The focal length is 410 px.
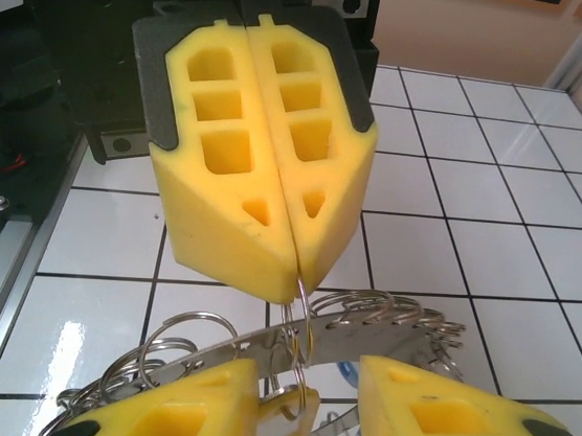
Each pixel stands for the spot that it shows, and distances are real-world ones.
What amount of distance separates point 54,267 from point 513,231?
1.552 feet

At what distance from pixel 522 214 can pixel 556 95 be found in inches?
12.70

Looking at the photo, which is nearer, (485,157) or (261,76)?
(261,76)

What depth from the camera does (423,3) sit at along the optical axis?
2.077 ft

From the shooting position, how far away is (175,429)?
0.236ft

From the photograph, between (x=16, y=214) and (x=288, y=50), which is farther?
(x=16, y=214)

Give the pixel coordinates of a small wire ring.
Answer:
[300, 323]

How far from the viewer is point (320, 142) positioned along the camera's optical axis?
0.313 ft

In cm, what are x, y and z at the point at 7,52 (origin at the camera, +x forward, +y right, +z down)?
(32.7, -22.1, -12.9)

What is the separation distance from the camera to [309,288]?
0.08 meters

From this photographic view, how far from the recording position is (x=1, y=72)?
0.33 m

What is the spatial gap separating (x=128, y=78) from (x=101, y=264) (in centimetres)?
28.0

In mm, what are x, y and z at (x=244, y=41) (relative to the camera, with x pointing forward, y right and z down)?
(99, -11, -42)

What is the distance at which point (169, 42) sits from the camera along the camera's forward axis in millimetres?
95

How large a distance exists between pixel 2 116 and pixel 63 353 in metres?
0.22

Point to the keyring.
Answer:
(379, 341)

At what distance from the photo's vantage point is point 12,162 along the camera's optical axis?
406 mm

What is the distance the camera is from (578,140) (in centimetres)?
60.6

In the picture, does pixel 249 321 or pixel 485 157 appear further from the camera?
pixel 485 157
